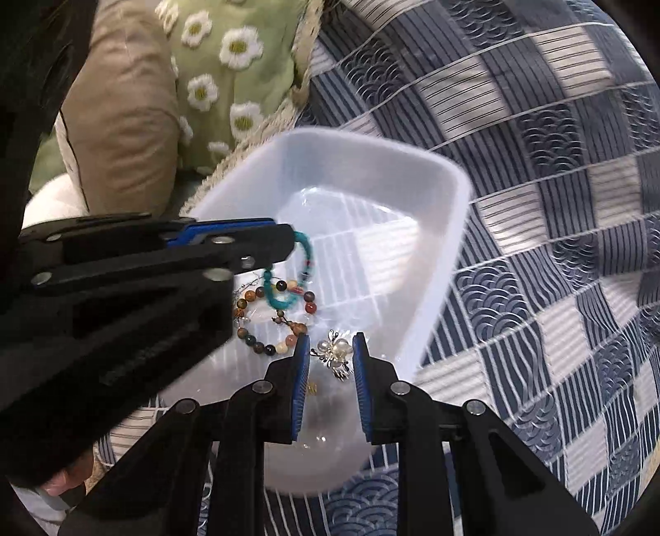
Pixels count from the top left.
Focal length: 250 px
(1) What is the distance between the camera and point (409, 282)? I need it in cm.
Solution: 20.7
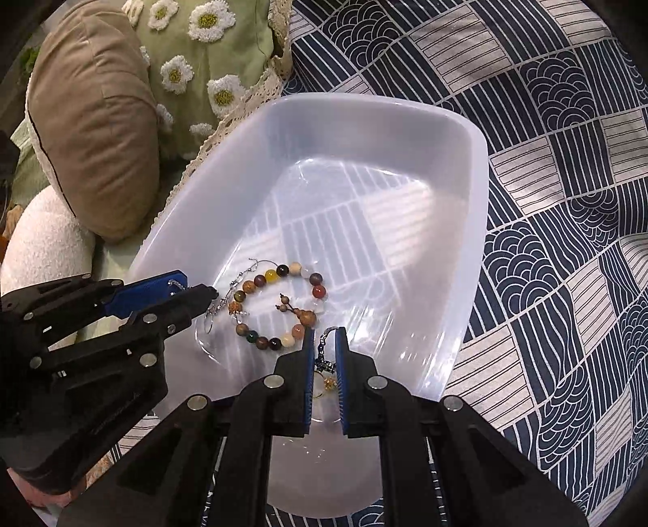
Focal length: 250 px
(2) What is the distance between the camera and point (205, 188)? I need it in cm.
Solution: 18.1
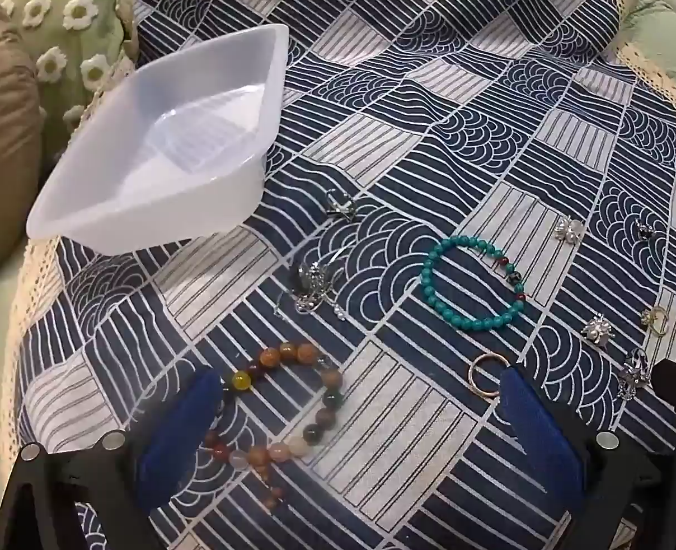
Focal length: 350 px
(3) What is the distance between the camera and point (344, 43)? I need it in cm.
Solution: 36.1
